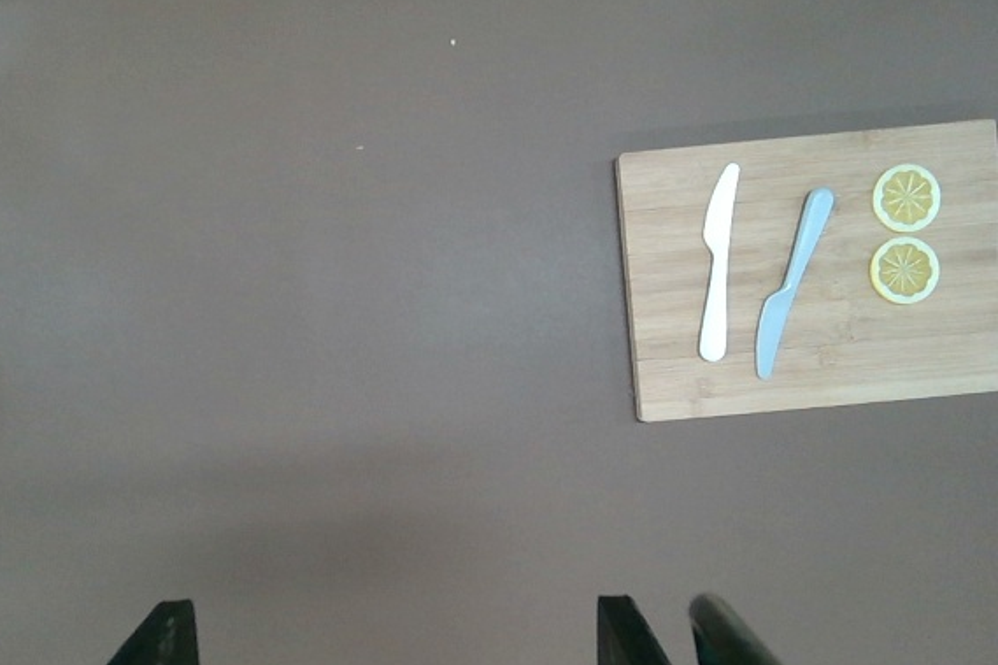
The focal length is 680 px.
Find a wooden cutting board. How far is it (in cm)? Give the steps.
Location: (855, 348)
Edge pixels: (804, 137), (828, 403)
Span in the image = √((828 - 804)² + (403 - 137)²) = 267 px
Actual span ≈ 23.5 cm
Depth = focal length × actual span / span in the image = 680 × 23.5 / 267 = 59.9 cm
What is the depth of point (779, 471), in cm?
60.7
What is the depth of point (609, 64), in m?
0.60
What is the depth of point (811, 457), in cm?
60.6
